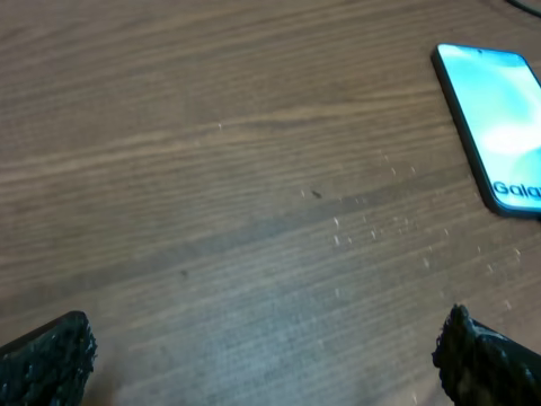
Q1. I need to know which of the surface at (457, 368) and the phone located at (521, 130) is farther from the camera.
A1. The phone located at (521, 130).

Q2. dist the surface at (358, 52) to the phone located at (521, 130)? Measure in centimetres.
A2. ~12.6 centimetres.

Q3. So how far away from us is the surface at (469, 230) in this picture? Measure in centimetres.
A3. ~19.5 centimetres.

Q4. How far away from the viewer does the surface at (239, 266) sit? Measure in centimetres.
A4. ~16.8 centimetres.

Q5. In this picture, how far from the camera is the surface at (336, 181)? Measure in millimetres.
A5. ~203 millimetres.

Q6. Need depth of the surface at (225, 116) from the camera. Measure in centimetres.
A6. ~22.2 centimetres.

